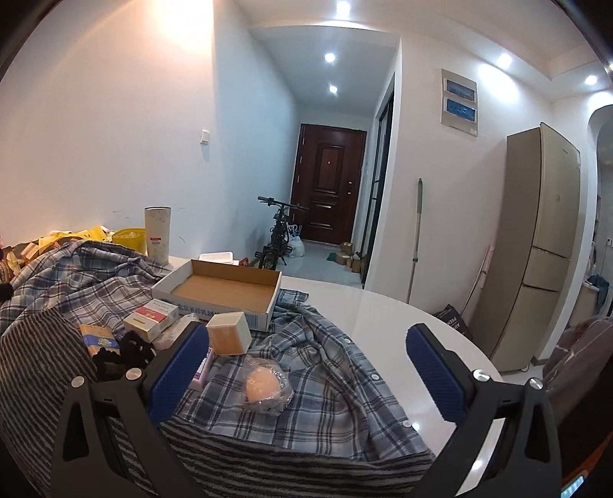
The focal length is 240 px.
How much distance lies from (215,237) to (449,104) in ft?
6.786

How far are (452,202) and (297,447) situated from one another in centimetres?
167.7

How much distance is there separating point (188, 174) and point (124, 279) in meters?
1.026

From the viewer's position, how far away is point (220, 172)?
1646 millimetres

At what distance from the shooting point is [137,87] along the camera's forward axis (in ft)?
2.073

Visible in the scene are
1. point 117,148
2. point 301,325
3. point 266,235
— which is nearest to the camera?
point 301,325

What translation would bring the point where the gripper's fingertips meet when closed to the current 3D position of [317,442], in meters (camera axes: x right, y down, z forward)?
(0.011, 0.161, 0.063)

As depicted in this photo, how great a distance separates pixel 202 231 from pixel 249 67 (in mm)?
1480

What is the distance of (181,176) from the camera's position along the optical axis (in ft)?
3.898

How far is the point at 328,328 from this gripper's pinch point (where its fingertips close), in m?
0.271

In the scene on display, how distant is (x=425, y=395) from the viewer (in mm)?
272

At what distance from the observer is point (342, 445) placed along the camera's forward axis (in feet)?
0.621

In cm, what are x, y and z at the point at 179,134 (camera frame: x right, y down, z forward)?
(-70.5, -68.2, 105.5)

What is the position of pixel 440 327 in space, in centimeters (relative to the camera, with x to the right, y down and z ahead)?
(31.7, 16.7, 47.1)

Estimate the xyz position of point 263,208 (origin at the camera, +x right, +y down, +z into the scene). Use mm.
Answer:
(-520, -579, 2829)

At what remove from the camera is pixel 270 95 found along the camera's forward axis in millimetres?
2172

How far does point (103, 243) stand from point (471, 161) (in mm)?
1996

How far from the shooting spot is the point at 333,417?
222 mm

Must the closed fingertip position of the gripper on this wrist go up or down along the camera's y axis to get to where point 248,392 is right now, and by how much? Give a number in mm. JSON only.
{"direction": "down", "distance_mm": 113}

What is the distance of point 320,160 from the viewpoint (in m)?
3.969

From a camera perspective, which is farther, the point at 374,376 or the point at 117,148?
the point at 117,148

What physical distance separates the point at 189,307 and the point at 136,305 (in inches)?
5.39

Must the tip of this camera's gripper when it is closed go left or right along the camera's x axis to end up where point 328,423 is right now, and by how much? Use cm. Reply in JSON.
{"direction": "right", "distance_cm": 2.5}

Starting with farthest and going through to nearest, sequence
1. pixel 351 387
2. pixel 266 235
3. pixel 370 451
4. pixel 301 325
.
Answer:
pixel 266 235 → pixel 301 325 → pixel 351 387 → pixel 370 451

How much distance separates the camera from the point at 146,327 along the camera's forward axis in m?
0.269

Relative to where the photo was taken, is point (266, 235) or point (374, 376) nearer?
point (374, 376)

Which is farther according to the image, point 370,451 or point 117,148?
point 117,148
